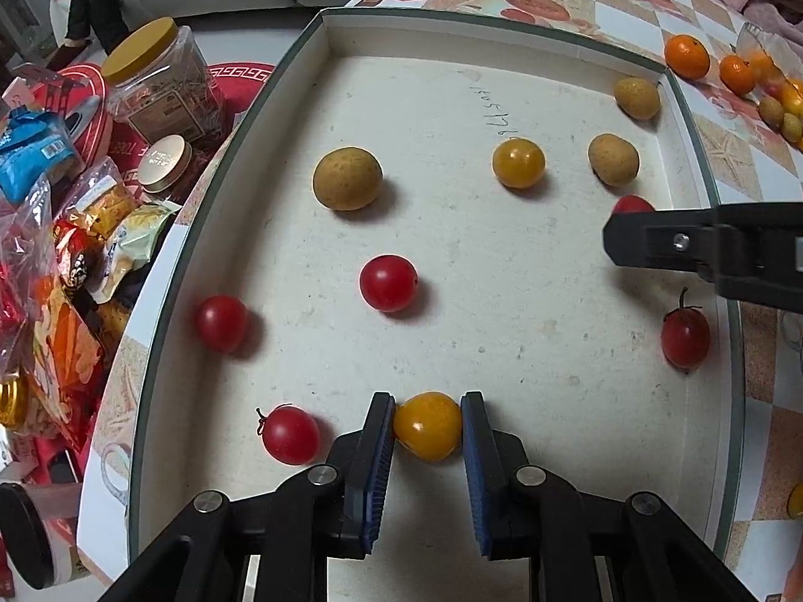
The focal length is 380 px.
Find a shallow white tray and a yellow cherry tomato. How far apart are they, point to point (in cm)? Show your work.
Shallow white tray: at (327, 35), depth ~ 17.6 cm
Yellow cherry tomato: at (429, 425), depth ~ 10.9 cm
Offset across the image ~ 20.5 cm
Depth offset = 17.6 - 10.9 = 6.7 cm
Total distance = sqrt(offset across the image**2 + depth offset**2) = sqrt(20.5**2 + 6.7**2) = 21.6 cm
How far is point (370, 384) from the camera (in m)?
0.13
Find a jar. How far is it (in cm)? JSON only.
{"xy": [162, 78], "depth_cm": 28.2}
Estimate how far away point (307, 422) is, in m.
0.11
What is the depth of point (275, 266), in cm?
14.6
